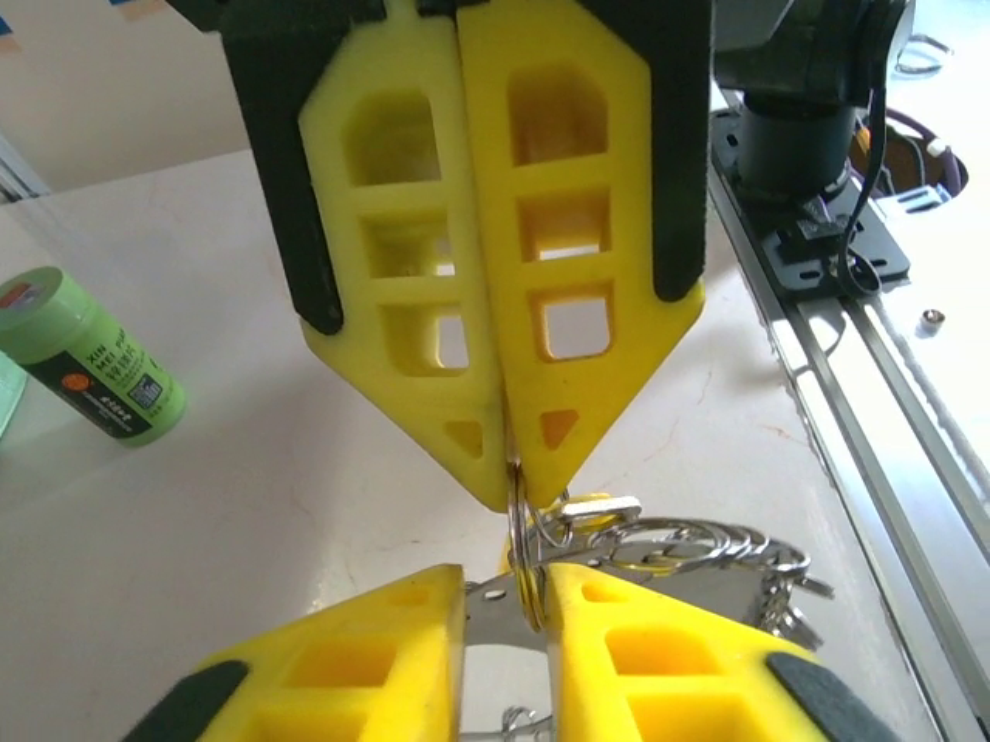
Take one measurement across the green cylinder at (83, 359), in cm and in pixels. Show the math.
Actual size: about 5.1 cm
Endpoints: (53, 392), (118, 322)
Apparent size = sqrt((118 - 53)^2 + (392 - 322)^2) = 96 px
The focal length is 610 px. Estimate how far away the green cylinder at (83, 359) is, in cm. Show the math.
Depth = focal length * actual size / apparent size = 610 * 5.1 / 96 = 32.4 cm
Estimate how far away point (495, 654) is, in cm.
25.3
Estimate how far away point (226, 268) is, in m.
0.48
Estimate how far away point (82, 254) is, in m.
0.55
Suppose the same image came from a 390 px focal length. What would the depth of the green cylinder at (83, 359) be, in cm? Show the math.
Depth = focal length * actual size / apparent size = 390 * 5.1 / 96 = 20.7 cm
